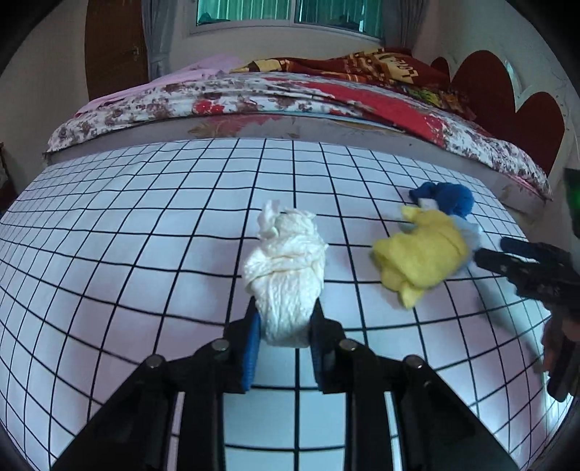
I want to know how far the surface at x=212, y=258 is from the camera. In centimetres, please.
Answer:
16.8 cm
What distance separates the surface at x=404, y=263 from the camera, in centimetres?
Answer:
13.4 cm
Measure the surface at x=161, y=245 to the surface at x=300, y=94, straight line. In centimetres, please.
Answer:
36.1 cm
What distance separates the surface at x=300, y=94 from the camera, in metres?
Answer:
0.345 m
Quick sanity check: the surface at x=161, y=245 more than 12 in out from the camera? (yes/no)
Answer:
No
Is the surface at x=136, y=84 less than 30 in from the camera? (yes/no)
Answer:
No
